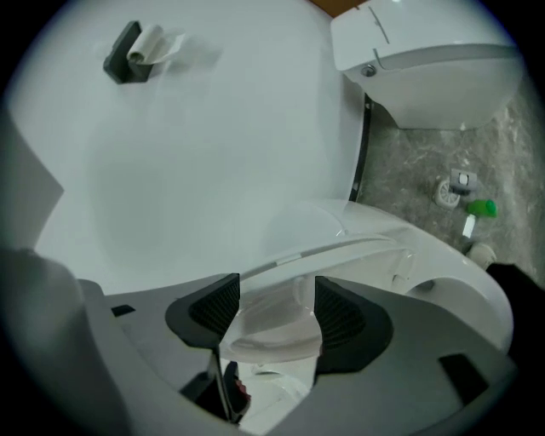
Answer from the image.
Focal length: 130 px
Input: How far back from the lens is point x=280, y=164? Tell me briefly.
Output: Maybe 41.8cm.
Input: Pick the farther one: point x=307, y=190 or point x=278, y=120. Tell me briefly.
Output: point x=307, y=190
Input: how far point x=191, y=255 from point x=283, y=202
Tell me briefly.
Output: approx 36.7cm
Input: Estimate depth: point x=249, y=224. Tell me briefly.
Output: About 43.5cm.
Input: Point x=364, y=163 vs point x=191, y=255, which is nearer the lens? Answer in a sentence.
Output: Point x=191, y=255 is nearer the lens.
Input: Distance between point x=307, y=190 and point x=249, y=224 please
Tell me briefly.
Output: Best guess: 26.4cm.
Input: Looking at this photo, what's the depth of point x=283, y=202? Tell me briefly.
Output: 46.8cm or so.
